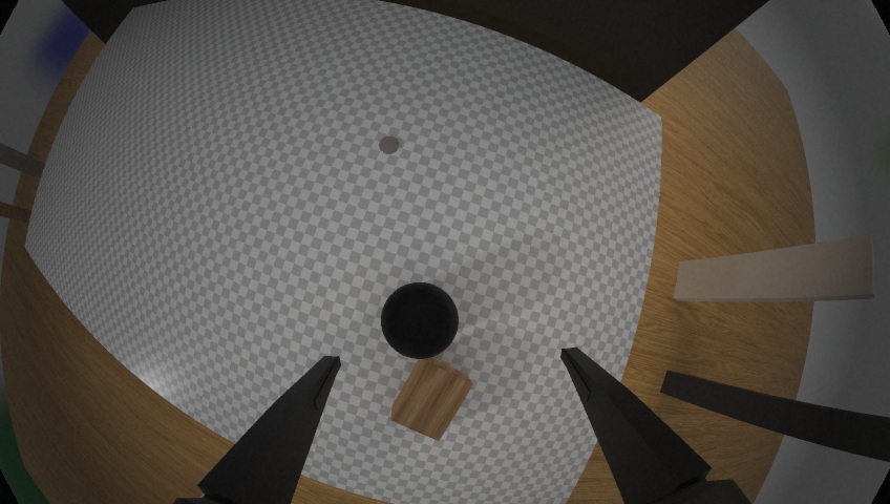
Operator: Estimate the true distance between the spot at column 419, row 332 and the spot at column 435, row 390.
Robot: 6.3 cm
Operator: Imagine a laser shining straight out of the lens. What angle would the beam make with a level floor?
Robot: 81 deg
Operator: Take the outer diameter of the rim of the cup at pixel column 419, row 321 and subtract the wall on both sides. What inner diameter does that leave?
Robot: 6.6 cm
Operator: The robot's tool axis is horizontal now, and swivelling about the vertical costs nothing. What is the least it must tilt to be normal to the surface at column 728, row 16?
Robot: 0 deg
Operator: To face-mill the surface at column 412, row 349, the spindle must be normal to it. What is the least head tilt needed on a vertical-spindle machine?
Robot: 83 deg
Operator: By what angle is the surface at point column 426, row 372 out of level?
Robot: 1 deg
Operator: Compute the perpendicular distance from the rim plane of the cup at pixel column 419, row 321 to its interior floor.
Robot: 4.8 cm
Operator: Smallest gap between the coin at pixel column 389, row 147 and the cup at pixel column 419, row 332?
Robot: 15.3 cm
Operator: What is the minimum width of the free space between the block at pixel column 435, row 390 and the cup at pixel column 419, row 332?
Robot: 0.8 cm
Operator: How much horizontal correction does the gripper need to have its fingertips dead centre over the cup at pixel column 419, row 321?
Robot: 1.0 cm
